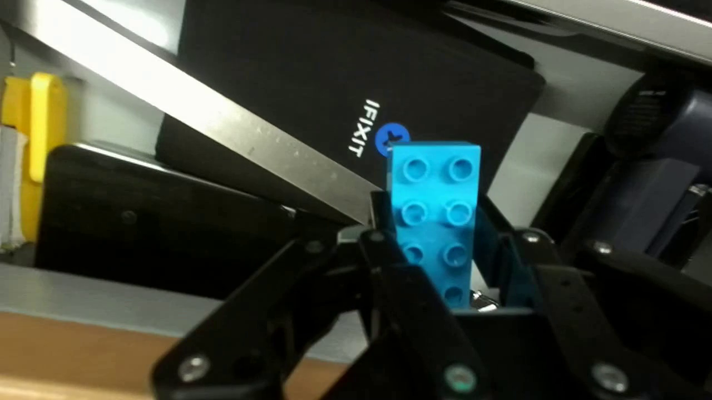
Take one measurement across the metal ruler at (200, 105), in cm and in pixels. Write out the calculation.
Actual size ~ 2.7 cm
Edge pixels: (189, 126), (211, 88)
Size in the image = sqrt((211 - 189)**2 + (126 - 88)**2) = 44 px
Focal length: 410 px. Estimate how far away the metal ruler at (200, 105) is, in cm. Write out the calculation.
Distance from the camera = focal length * actual size / size in the image = 410 * 2.7 / 44 = 25.2 cm
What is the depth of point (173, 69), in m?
0.238
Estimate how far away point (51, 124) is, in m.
0.250
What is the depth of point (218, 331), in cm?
9.1
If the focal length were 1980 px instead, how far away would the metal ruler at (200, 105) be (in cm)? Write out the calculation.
Distance from the camera = focal length * actual size / size in the image = 1980 * 2.7 / 44 = 121.5 cm
